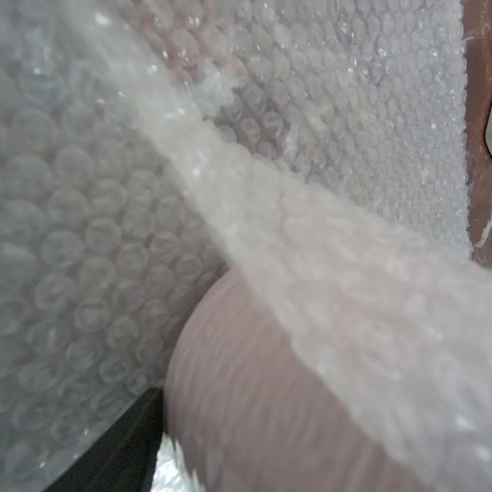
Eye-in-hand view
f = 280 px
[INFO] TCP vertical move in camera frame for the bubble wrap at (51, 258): Up.
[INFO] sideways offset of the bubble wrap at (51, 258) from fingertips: Left 6.3 cm.
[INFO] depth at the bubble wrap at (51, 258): 7.9 cm.
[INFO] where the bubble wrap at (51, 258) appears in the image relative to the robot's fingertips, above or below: Above.
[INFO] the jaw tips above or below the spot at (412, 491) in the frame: Above.
